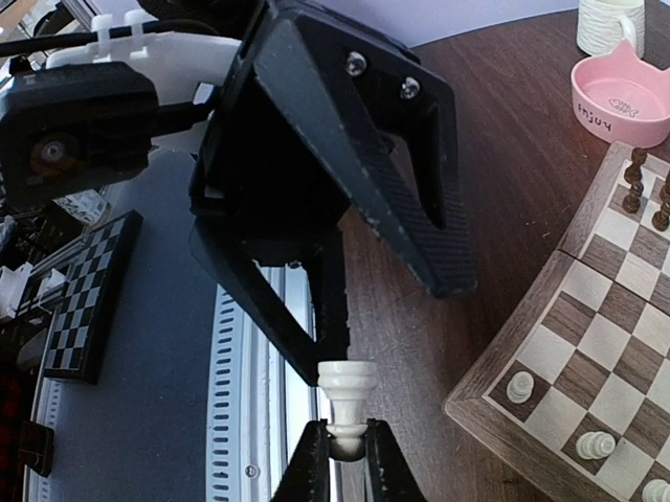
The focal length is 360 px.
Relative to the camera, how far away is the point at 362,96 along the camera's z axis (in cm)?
9.6

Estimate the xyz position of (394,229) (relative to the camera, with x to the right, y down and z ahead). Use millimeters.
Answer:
(12, -4, 76)

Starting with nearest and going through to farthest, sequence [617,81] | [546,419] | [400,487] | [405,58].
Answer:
[400,487]
[405,58]
[546,419]
[617,81]

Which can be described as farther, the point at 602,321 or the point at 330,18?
the point at 602,321

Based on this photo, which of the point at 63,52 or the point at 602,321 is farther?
the point at 602,321

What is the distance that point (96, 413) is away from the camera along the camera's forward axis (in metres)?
0.349

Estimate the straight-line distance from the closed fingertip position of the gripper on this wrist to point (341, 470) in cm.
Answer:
17.8

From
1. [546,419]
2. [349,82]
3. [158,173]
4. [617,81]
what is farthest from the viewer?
[158,173]

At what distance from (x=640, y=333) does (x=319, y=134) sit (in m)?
0.240

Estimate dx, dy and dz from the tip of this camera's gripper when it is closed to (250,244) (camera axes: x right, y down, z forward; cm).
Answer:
(-3.6, -5.6, 4.3)

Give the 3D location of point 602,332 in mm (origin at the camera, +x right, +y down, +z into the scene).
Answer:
(174, 56, 187)

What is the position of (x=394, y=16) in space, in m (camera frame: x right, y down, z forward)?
(0.090, -0.387, 0.502)

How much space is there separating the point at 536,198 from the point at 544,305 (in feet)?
0.383

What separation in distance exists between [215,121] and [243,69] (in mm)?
26

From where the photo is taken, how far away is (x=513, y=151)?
32.3 centimetres

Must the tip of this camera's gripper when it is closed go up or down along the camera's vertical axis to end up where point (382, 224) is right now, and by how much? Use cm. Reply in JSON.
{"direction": "up", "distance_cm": 6.0}

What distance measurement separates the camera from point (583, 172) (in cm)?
27.7

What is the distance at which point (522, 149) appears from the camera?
319 mm

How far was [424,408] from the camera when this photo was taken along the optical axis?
23.4 centimetres

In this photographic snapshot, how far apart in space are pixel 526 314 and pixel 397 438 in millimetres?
127

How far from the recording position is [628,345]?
0.174m

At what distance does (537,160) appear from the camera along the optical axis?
0.305m

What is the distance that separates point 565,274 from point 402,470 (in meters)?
0.213

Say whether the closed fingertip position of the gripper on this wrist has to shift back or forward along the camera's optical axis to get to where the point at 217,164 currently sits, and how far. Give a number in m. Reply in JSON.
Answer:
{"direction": "forward", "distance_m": 0.024}

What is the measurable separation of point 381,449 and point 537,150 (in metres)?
0.337

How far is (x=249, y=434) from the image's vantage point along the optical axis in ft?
0.885
